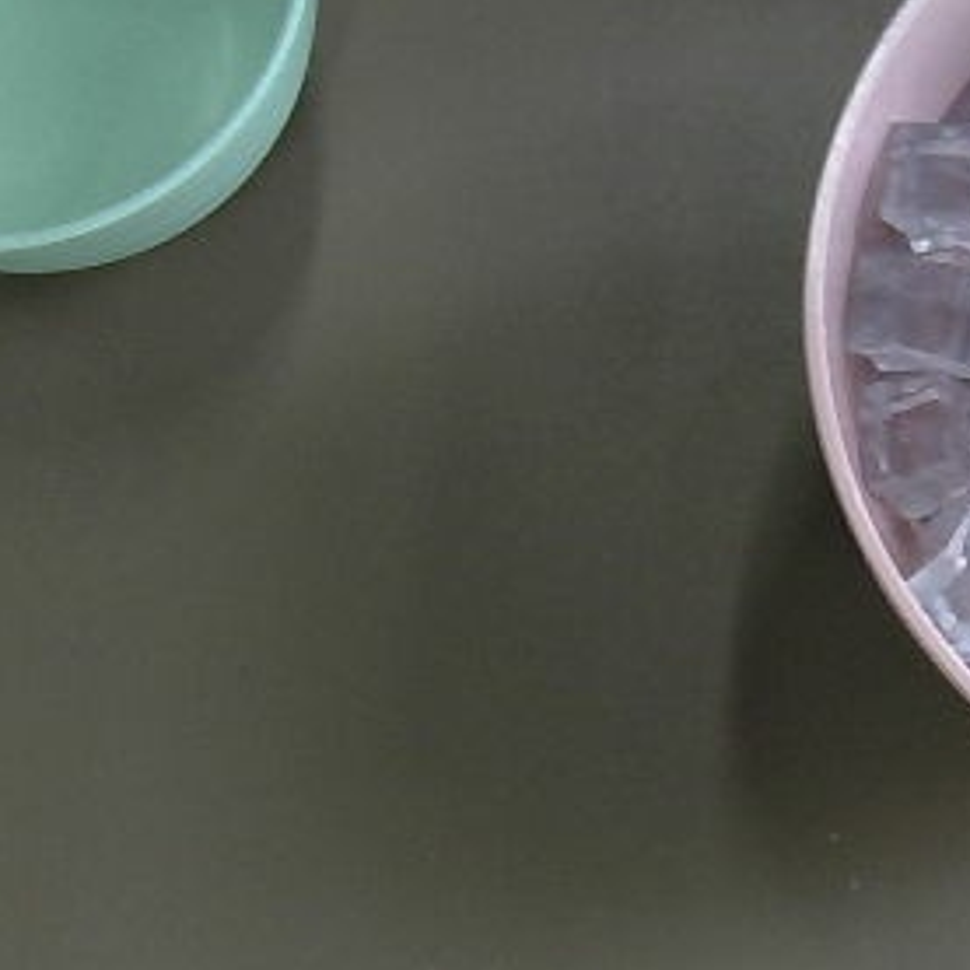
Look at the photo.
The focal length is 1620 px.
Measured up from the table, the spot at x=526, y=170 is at 0.0 centimeters.
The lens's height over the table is 36.9 centimeters.
